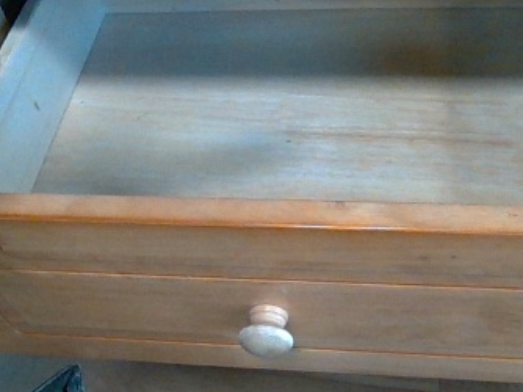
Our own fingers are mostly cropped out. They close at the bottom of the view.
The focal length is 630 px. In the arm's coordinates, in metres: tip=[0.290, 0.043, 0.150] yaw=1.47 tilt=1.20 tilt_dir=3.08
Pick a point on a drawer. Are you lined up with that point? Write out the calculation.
Drawer: pixel (293, 304)
Where the gripper would land if it went straight down: below the picture
Offset right in the picture ≈ -0.016 m
Offset up in the picture ≈ 0.110 m
Picture right, in the arm's axes = (cos(yaw), sin(yaw)) = (cos(1.47), sin(1.47)) = (0.101, 0.995)
Picture up, in the arm's axes = (-sin(yaw), cos(yaw)) = (-0.995, 0.101)
Move = offset right × picture right + offset up × picture up = -0.016 × (0.101, 0.995) + 0.110 × (-0.995, 0.101) = (-0.111, -0.005) m
New position = tip + move = (0.290, 0.043) + (-0.111, -0.005) = (0.179, 0.038) m
Length of the move = √((-0.111)² + (-0.005)²) = 0.111 m
Lined up (within 0.02 m)? 0.111 ≥ 0.02, so no
